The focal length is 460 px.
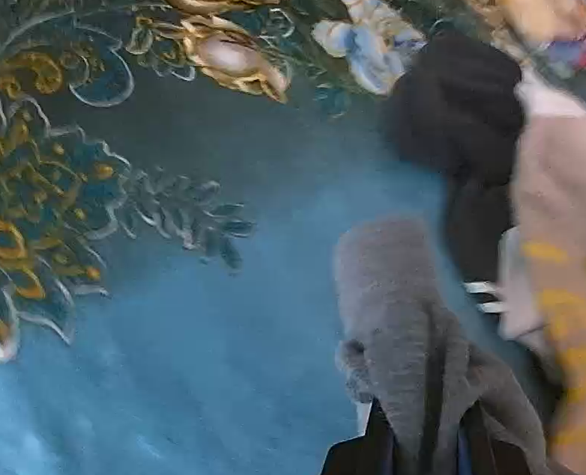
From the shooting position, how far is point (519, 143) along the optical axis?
41.2 cm

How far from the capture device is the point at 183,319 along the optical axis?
0.282 meters

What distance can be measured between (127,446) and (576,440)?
37.4 centimetres

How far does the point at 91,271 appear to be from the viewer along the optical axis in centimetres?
26.8

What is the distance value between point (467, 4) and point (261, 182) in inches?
24.56

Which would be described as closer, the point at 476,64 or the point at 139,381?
the point at 139,381

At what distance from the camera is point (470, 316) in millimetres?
386

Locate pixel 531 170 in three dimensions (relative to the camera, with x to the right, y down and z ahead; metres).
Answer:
(0.225, -0.069, 0.396)

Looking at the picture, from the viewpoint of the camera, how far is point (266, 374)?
0.286 metres

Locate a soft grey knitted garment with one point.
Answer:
(403, 322)

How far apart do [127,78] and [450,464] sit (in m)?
0.363

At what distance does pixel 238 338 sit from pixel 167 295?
5.3 cm

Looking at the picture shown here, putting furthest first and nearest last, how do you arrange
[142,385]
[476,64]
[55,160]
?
[476,64] > [55,160] > [142,385]

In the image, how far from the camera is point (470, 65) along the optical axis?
1.676ft

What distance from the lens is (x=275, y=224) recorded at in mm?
347

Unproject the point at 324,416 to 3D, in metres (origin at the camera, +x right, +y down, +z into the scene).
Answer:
(0.017, 0.117, 0.287)

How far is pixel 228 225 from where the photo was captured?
328 millimetres

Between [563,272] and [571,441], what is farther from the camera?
[563,272]
